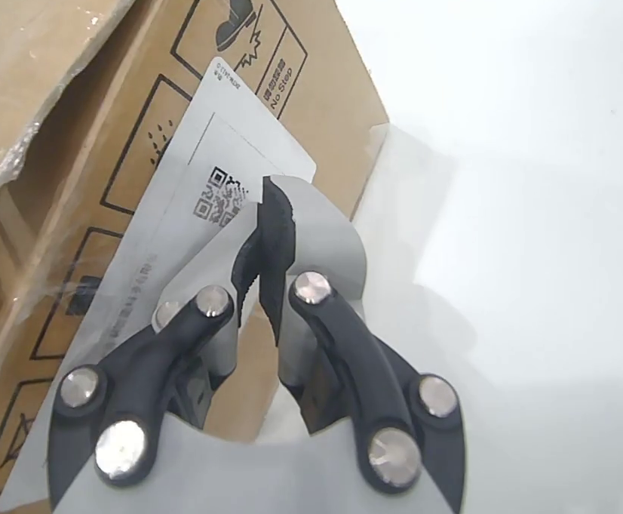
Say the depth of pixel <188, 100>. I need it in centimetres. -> 9.0
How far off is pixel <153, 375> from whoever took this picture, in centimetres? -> 6.8
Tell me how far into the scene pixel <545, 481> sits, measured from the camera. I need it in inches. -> 6.5
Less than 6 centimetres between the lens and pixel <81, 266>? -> no
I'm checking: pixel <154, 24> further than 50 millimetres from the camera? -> yes
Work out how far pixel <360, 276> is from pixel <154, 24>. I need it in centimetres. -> 8.0
